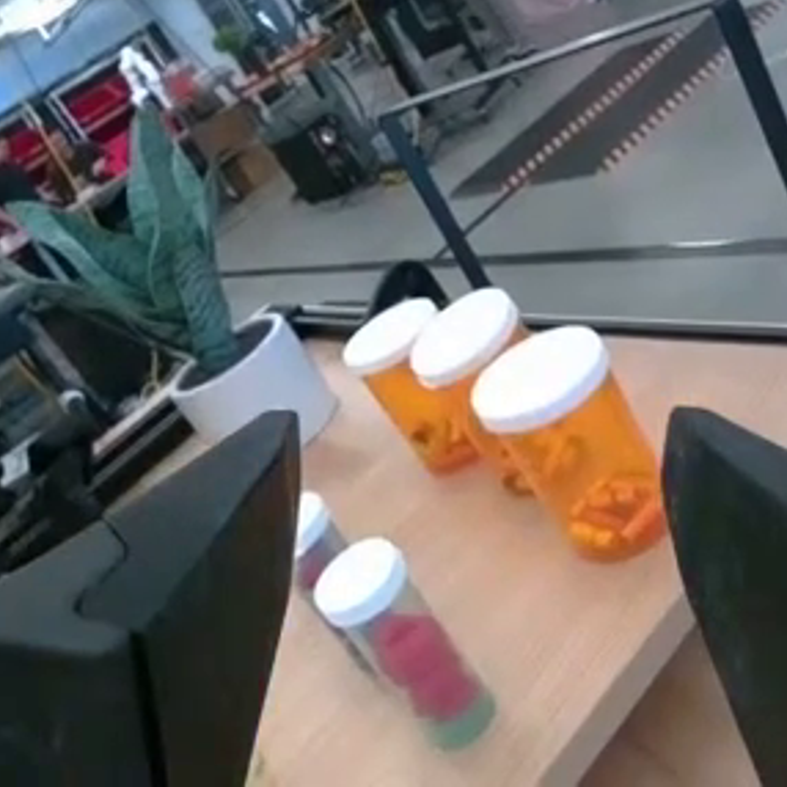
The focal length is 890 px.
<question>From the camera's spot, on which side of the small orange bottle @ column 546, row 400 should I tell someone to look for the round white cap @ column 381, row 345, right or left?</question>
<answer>left</answer>
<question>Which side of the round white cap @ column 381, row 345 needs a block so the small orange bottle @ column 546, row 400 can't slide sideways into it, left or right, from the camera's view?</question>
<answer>right</answer>
